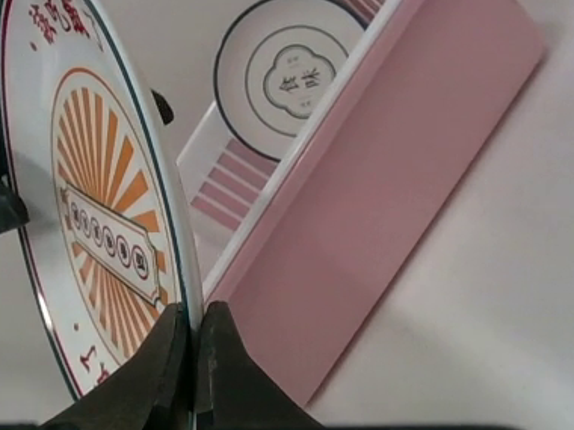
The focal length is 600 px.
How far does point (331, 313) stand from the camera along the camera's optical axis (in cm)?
48.1

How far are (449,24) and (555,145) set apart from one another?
4.49 inches

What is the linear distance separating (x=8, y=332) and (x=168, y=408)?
90.2 cm

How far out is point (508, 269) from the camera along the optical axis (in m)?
0.418

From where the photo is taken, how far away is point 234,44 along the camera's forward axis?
2.060 feet

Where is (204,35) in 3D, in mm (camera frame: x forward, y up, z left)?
(855, 257, 119)

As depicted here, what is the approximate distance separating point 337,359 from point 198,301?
391 millimetres

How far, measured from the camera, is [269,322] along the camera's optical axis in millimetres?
459

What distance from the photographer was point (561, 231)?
1.312ft

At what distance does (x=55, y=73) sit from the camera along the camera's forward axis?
206mm

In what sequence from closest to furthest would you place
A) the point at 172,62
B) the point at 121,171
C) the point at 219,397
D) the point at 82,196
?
the point at 219,397, the point at 121,171, the point at 82,196, the point at 172,62

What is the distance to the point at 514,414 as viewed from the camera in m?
0.355

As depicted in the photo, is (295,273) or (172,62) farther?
(172,62)

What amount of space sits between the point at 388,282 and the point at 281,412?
0.439 metres

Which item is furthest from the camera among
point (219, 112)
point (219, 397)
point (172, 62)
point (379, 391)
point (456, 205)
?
point (172, 62)

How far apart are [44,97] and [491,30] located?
358mm

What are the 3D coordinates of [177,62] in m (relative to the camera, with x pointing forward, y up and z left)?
(0.852, 0.219, 0.158)

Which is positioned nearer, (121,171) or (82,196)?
(121,171)

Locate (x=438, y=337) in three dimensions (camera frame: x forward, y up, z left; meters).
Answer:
(0.434, -0.087, -0.107)

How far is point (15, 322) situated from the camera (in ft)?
2.848

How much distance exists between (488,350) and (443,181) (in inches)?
5.84

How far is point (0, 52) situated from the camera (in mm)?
228

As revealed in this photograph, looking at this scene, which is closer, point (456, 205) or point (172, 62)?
point (456, 205)
